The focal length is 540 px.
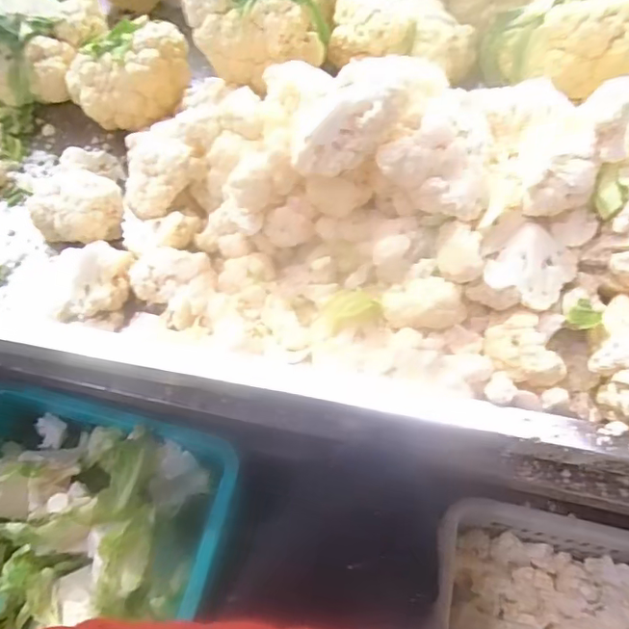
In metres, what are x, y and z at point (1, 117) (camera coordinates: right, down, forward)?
(-0.466, -0.293, 0.778)

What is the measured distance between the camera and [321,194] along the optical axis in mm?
540

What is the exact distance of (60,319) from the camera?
558 mm

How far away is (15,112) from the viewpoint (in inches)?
30.55

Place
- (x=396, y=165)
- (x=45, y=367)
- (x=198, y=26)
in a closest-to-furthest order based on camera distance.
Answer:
(x=396, y=165)
(x=45, y=367)
(x=198, y=26)

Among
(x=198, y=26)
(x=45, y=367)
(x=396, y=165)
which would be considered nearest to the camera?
(x=396, y=165)

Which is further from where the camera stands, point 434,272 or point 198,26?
point 198,26

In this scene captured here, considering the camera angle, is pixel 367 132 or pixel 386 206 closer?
pixel 367 132

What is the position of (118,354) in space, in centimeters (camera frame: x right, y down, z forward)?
(-20.0, 4.1, 53.0)

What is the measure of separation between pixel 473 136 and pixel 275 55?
264 mm

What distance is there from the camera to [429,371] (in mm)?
499

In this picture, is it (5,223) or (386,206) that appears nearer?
(386,206)

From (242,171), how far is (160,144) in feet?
0.497

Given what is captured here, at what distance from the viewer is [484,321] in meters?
0.511

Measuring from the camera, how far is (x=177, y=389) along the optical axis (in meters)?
0.535

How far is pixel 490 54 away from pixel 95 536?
73.5cm

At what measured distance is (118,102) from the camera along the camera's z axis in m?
0.677

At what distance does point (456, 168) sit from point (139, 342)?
0.345m

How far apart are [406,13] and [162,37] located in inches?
11.73

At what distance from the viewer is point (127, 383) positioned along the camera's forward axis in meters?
0.536

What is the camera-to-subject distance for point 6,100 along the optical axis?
0.730m

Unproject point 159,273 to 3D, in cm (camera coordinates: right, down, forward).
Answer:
(-16.5, -4.4, 56.1)

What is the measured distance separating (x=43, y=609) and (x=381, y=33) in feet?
2.461
